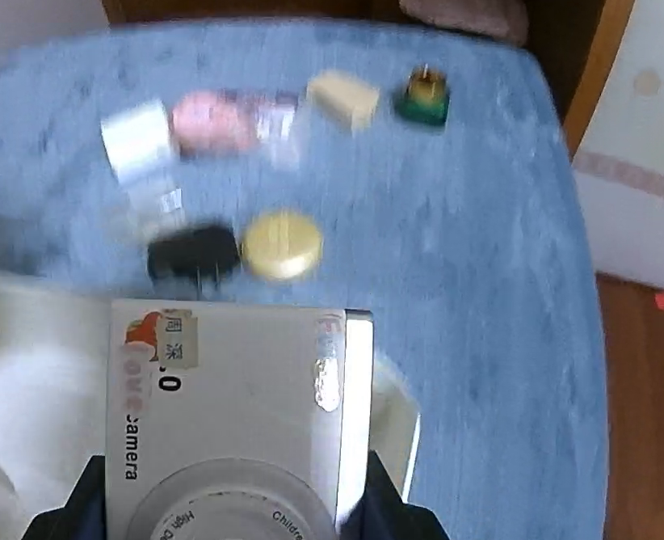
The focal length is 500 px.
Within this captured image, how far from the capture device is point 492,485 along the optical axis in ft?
0.842

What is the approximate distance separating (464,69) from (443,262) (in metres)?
0.236

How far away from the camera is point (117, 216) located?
1.170ft

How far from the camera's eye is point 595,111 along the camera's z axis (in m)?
0.754

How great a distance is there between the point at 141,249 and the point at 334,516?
291mm

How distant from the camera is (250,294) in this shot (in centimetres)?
32.0

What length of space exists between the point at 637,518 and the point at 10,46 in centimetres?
179.6

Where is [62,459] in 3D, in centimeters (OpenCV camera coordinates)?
(-16.2, 11.4, 25.5)

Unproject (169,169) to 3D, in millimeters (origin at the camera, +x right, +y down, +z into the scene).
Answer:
(-128, -83, 382)

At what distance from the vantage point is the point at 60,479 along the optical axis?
0.248 m

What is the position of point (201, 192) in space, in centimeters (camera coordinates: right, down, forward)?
(-9.7, -6.0, 36.8)

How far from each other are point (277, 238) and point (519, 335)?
0.170 meters

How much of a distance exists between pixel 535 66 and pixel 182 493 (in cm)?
52.4

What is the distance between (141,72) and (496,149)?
34.8 centimetres

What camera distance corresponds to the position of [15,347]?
29.2 cm

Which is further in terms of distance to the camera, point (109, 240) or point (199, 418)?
point (109, 240)

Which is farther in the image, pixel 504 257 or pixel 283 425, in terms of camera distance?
pixel 504 257

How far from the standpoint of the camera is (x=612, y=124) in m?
0.766

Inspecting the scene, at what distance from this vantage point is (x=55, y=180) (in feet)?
1.251

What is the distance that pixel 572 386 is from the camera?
0.288 metres

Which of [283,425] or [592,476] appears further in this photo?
[592,476]

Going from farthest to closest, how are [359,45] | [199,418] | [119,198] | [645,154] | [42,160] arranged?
1. [645,154]
2. [359,45]
3. [42,160]
4. [119,198]
5. [199,418]

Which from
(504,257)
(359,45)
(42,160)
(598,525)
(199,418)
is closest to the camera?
(199,418)
